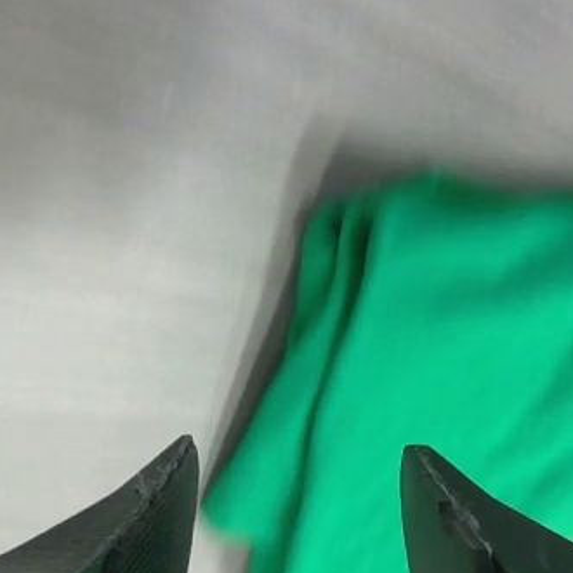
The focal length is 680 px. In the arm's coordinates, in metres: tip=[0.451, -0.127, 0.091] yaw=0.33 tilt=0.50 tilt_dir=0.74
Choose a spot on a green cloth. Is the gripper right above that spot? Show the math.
Green cloth: pixel (554, 341)
Where the gripper would land: (191, 279)
Offset right in the picture ≈ 0.126 m
Offset up in the picture ≈ -0.045 m
Picture right, in the arm's axes = (cos(yaw), sin(yaw)) = (cos(0.33), sin(0.33)) = (0.946, 0.324)
Picture up, in the arm's axes = (-sin(yaw), cos(yaw)) = (-0.324, 0.946)
Move = offset right × picture right + offset up × picture up = 0.126 × (0.946, 0.324) + (-0.045) × (-0.324, 0.946) = (0.134, -0.002) m
Target = tip + move = (0.451, -0.127) + (0.134, -0.002) = (0.585, -0.129) m
Length of the move = √(0.134² + (-0.002)²) = 0.134 m
Lined up (within 0.02 m)? 0.134 ≥ 0.02, so no
